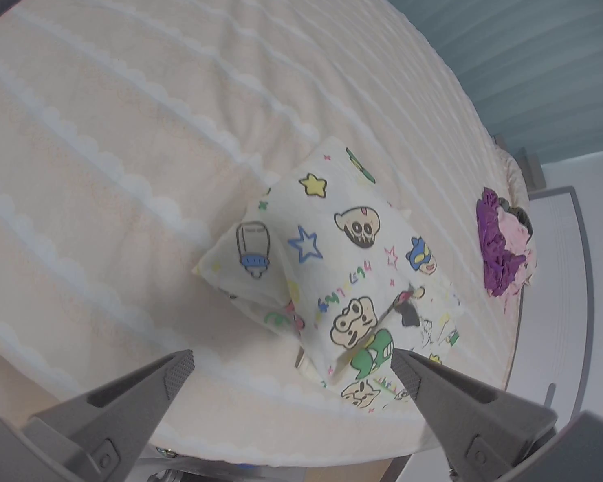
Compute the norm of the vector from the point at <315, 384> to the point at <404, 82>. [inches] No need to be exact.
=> 22 inches.
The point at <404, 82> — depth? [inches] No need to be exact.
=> 15 inches.
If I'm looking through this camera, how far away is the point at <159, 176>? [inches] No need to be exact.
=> 5 inches.
